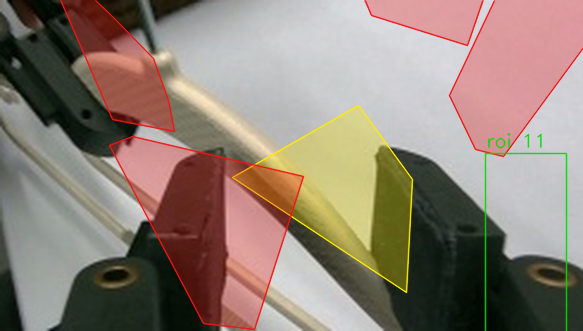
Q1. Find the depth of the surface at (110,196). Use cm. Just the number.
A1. 27.9

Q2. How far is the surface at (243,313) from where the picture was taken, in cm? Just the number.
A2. 22.0

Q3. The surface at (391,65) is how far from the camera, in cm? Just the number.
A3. 31.9

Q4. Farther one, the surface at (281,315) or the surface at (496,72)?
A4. surface at (496,72)

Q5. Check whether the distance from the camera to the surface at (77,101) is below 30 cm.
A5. yes

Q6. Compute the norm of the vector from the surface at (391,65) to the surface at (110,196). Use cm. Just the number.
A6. 18.3

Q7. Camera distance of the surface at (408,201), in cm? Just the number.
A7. 8.5

